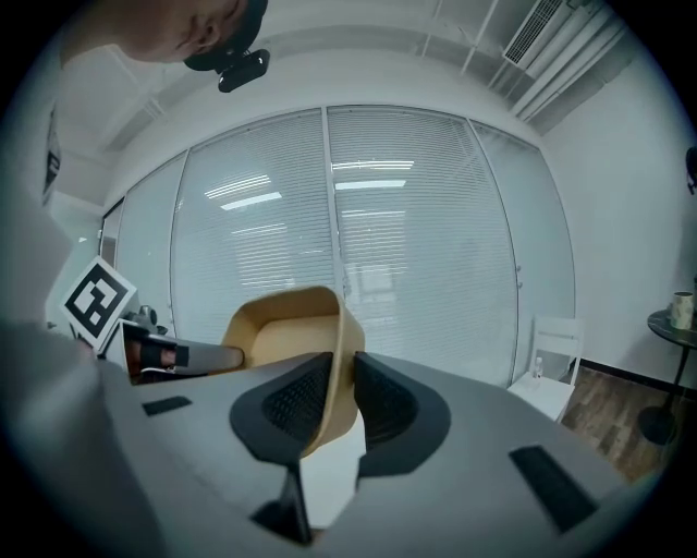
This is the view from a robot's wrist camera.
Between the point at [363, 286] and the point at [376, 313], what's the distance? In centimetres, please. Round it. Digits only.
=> 14
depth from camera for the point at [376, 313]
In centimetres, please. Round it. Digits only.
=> 76
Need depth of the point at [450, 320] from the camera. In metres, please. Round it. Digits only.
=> 0.75
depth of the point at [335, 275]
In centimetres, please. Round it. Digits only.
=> 74
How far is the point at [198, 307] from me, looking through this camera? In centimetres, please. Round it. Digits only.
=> 74
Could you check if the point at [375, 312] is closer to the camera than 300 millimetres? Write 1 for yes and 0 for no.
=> 0
